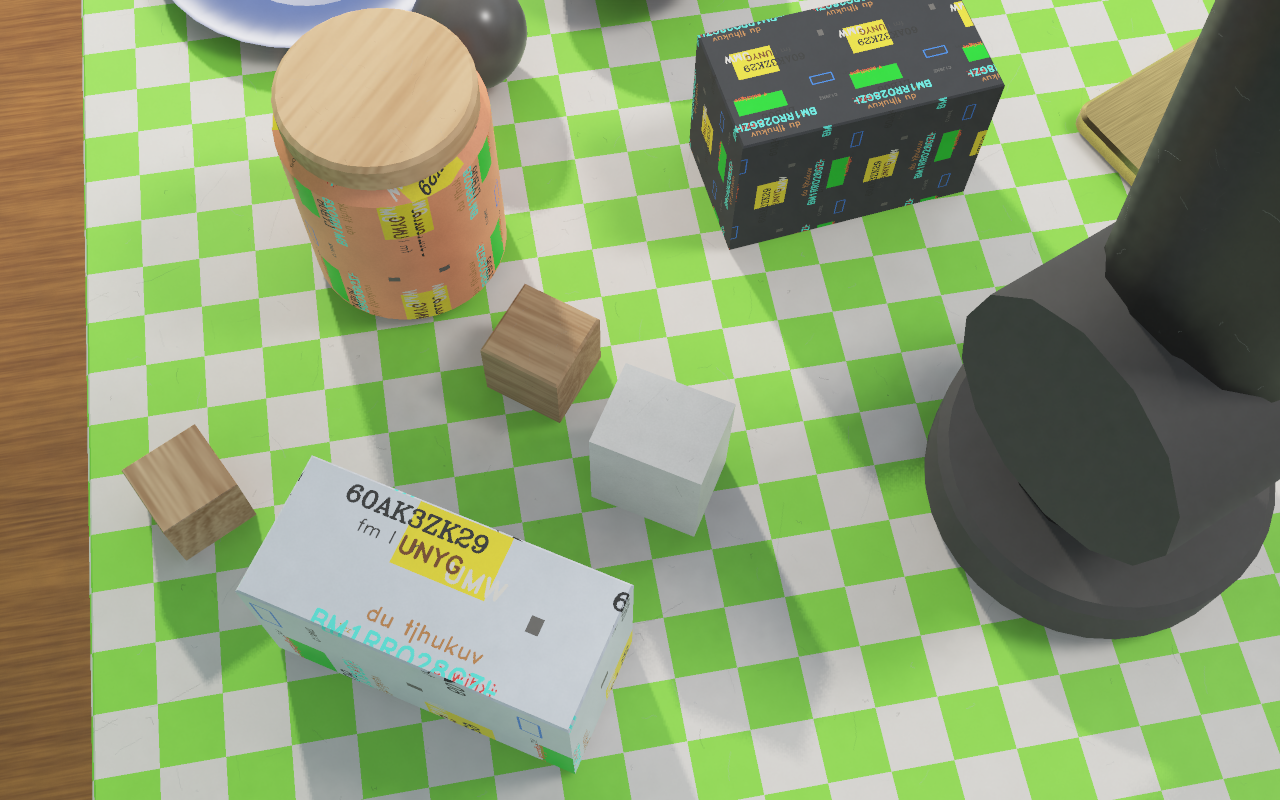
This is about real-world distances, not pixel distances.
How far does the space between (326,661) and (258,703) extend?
3.5 cm

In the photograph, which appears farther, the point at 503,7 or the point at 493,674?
the point at 503,7

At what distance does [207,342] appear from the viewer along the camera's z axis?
0.64m

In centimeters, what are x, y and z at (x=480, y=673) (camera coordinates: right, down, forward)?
(-5.6, 9.7, 49.9)

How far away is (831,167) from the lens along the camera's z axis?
0.62 metres

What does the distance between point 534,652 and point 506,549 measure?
0.04 meters

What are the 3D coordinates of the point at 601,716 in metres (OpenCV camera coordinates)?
(-0.016, 0.128, 0.569)

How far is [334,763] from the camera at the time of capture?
0.56 meters

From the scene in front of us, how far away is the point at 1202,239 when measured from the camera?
0.40m

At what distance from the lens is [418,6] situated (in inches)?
26.18

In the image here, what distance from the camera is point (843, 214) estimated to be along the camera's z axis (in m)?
0.67

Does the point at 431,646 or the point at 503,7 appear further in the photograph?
the point at 503,7

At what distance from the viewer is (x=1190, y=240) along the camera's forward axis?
15.97 inches

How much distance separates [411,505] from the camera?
0.53 metres

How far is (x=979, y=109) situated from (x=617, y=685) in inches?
11.54

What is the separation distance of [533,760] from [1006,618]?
0.20 metres

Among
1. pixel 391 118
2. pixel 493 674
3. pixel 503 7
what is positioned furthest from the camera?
pixel 503 7
